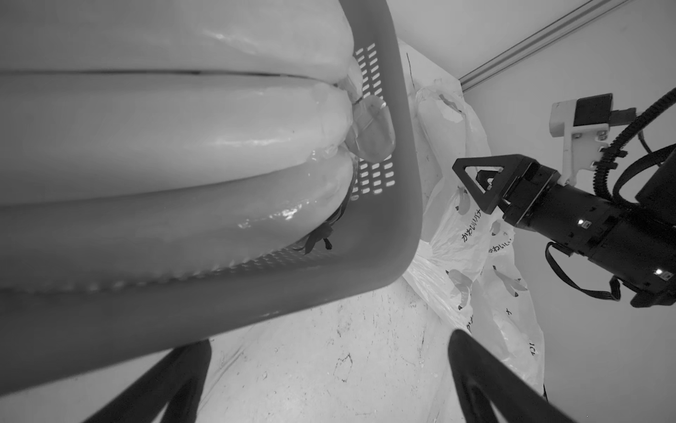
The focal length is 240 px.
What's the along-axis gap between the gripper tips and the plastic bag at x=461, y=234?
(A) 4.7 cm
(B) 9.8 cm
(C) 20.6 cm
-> C
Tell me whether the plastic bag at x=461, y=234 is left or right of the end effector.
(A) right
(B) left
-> A
